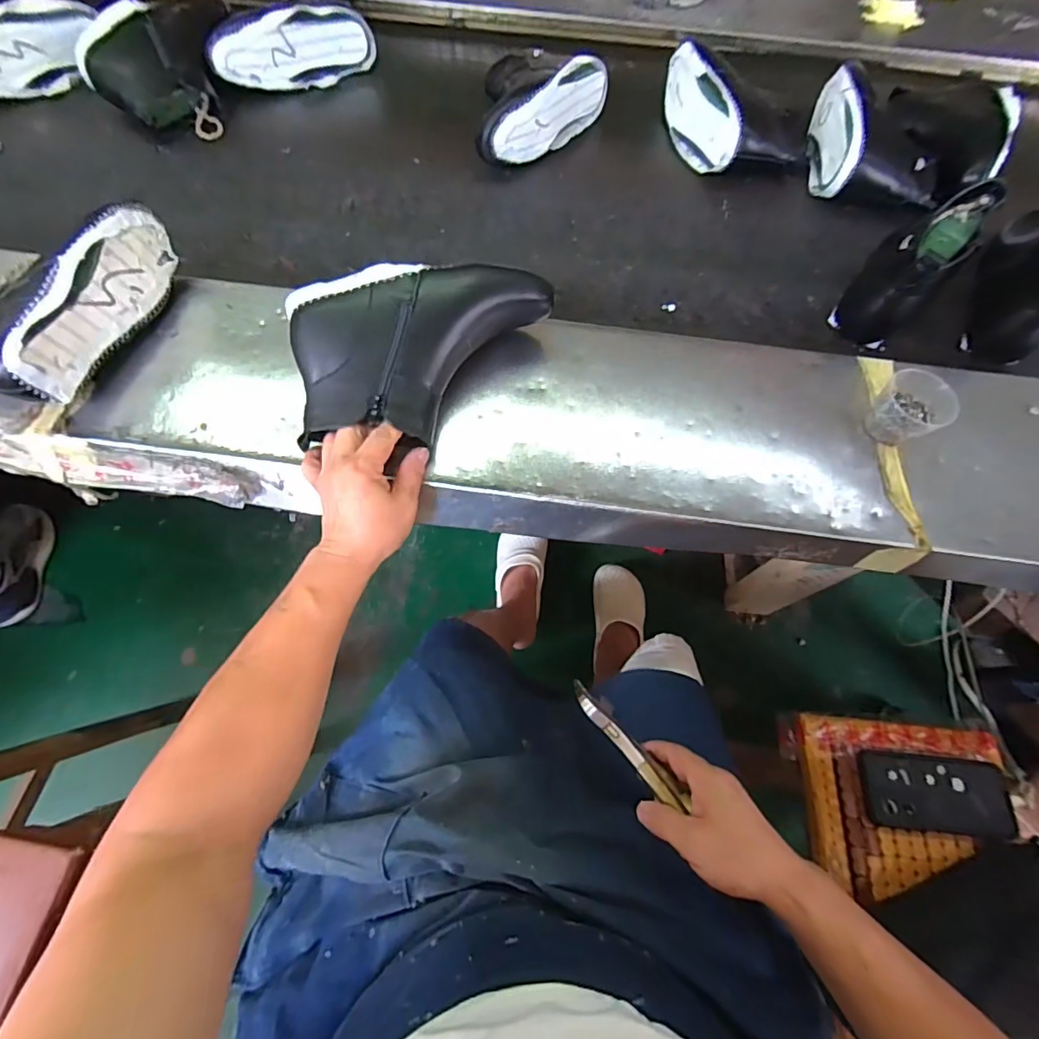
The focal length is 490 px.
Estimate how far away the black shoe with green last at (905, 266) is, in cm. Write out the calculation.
Edge pixels: (994, 179), (846, 340)
Actual size ≈ 25.6 cm
Size in pixels = √((994 − 846)² + (340 − 179)²) = 219 px
Depth = focal length × actual size / size in pixels = 490 × 25.6 / 219 = 57.3 cm
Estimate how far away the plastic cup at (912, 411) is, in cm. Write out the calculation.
Edge pixels: (869, 407), (960, 407)
Actual size ≈ 9.0 cm
Size in pixels = 960 − 869 = 91 px
Depth = focal length × actual size / size in pixels = 490 × 9.0 / 91 = 48.5 cm
